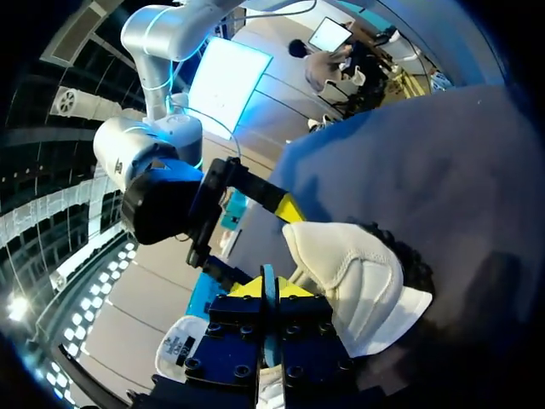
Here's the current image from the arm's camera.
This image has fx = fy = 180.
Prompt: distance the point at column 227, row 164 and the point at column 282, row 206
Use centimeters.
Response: Around 6.5 centimeters.

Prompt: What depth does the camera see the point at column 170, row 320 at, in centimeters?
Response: Around 168.1 centimeters.

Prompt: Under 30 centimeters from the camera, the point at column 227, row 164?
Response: Yes.

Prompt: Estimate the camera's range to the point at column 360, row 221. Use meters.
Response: Around 0.215 meters.

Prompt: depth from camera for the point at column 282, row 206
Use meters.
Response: Around 0.160 meters.

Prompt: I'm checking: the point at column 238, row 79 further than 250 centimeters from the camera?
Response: No.

